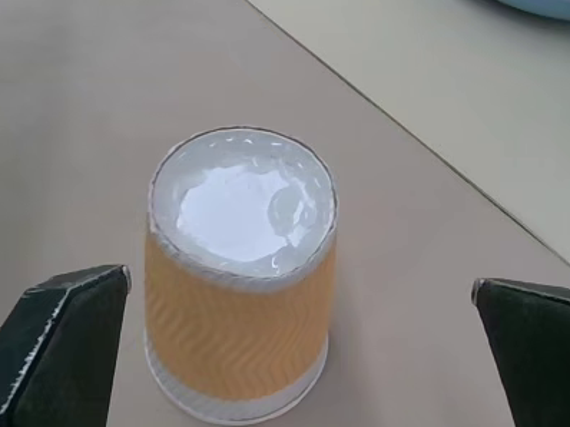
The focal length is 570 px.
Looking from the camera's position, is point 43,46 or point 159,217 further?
point 43,46

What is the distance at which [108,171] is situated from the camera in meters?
0.260

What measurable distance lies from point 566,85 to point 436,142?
10.3 cm

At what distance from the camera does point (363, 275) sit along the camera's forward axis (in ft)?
0.790

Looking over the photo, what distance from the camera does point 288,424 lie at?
19.7 cm

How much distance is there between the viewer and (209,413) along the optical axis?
0.640 ft

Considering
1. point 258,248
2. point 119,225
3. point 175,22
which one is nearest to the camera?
point 258,248

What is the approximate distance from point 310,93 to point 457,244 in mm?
114

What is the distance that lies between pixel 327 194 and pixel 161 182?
4.5 centimetres

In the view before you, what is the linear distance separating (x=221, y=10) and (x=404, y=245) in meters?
0.188

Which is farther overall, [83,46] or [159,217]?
[83,46]

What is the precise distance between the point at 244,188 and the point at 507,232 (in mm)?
159

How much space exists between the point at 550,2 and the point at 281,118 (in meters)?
0.187

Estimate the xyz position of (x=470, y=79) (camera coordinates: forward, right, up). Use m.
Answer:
(0.334, 0.106, 0.076)

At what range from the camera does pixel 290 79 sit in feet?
1.036

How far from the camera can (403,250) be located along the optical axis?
25.2cm

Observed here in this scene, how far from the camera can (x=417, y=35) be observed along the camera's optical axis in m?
0.356

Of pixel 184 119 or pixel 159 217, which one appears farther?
pixel 184 119

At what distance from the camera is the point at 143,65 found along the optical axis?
30.8 cm

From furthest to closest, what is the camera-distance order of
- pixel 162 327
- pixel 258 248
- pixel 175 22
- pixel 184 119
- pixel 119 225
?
pixel 175 22 > pixel 184 119 > pixel 119 225 > pixel 162 327 > pixel 258 248

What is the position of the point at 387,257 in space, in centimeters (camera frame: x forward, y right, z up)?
(24.9, 4.4, -1.9)

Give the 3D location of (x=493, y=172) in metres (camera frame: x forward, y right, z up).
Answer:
(0.290, 0.104, 0.020)

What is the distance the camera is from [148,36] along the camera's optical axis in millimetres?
324
